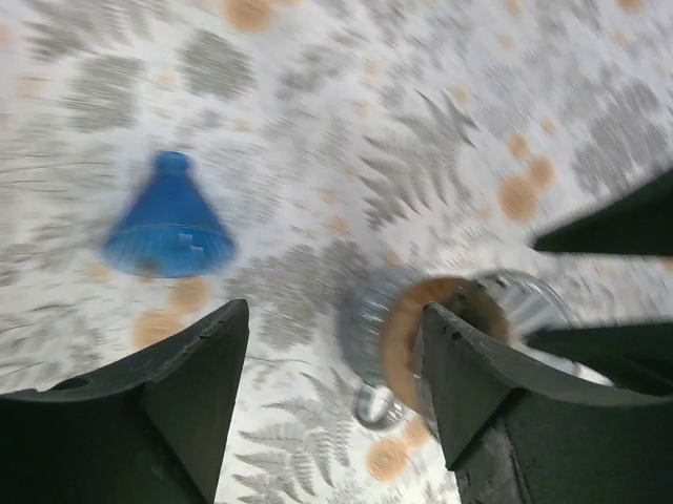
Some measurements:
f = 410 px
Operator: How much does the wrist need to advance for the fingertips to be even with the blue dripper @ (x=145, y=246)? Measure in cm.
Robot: Around 13 centimetres
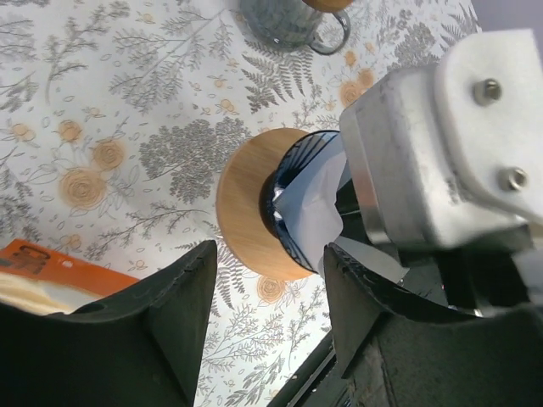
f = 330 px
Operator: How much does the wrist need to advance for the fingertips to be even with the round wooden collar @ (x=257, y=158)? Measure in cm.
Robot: Around 10 centimetres
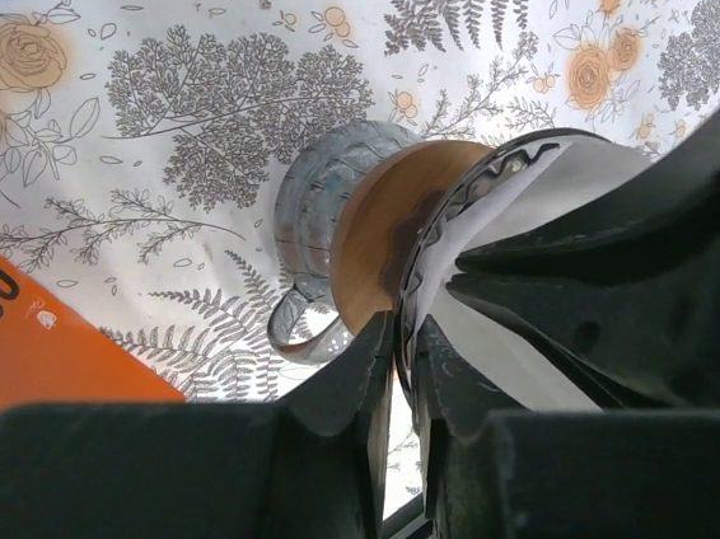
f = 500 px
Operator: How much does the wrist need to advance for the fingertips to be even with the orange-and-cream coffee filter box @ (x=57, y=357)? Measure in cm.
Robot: Around 2 centimetres
